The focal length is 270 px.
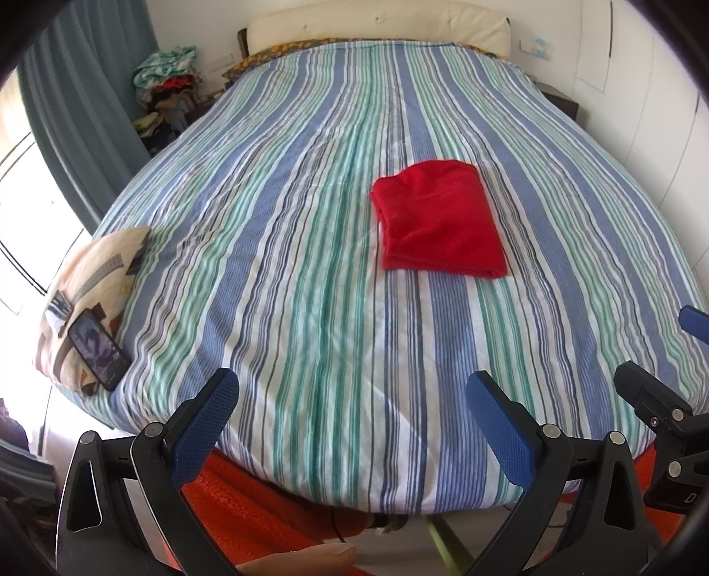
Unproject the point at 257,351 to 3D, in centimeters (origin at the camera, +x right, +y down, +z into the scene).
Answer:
(-11.9, 7.2, 32.8)

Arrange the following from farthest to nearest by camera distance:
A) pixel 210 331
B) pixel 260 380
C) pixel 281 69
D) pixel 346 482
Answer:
pixel 281 69
pixel 210 331
pixel 260 380
pixel 346 482

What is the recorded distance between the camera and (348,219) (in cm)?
44.3

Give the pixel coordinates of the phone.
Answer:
[99, 349]

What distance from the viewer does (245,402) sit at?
0.282 m

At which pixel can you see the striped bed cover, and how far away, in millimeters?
(309, 247), 415 millimeters

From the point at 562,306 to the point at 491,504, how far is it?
0.275 meters

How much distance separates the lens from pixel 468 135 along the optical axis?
578 millimetres

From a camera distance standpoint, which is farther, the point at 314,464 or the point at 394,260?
the point at 394,260

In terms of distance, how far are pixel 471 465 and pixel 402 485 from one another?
7.4 cm

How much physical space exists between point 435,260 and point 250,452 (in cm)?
32.8

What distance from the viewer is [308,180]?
20.50 inches

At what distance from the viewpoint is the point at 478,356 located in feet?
0.952

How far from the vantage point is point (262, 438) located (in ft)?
0.853

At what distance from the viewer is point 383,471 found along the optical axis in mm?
234

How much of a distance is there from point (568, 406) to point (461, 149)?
22.01 inches

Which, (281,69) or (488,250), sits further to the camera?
(281,69)

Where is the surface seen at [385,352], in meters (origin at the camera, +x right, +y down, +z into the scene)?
(0.040, 0.068, 0.311)

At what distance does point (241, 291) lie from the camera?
0.385 metres
